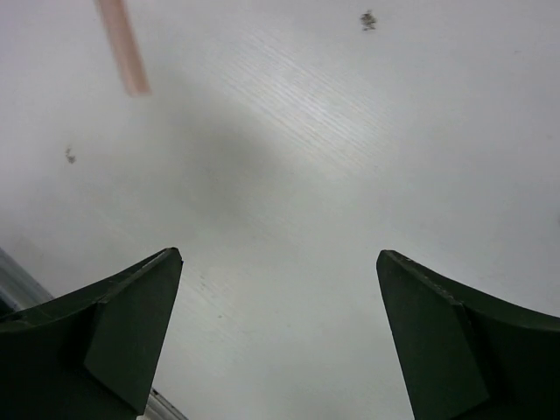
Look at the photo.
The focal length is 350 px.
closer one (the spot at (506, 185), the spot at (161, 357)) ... The spot at (506, 185).
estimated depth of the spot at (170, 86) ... 373mm.
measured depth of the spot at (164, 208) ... 367mm.
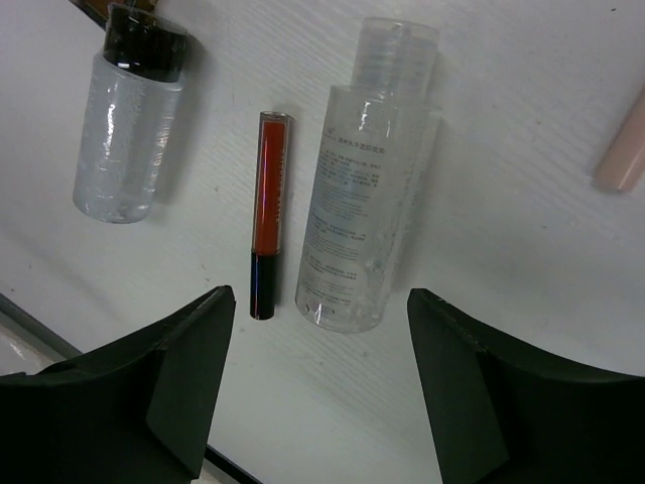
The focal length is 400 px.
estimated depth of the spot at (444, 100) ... 155mm.
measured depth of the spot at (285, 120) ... 170mm.
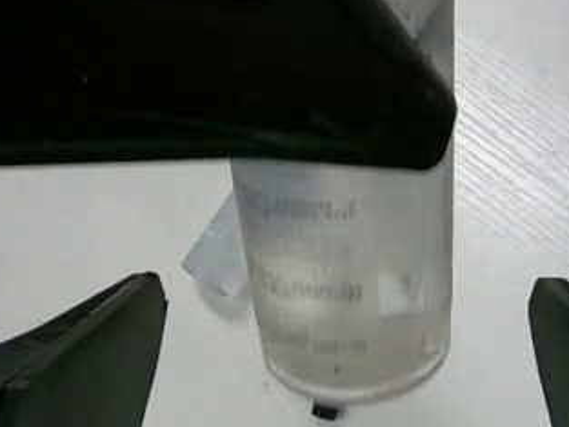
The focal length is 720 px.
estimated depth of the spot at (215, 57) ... 94mm.
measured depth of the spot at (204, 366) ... 396mm.
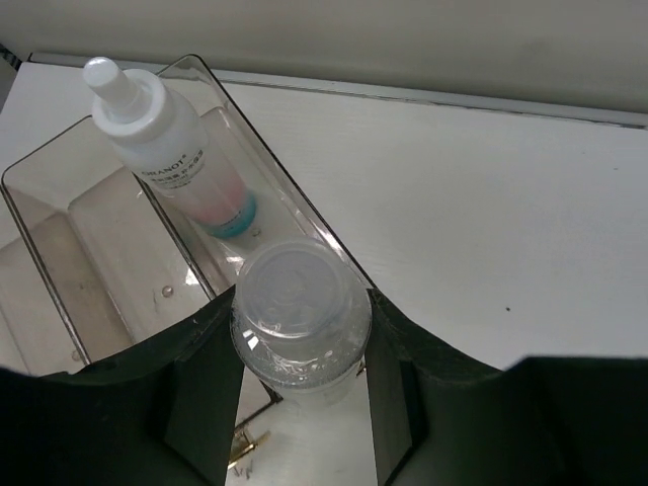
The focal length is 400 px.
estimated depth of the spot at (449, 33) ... 271mm.
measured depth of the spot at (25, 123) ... 346mm.
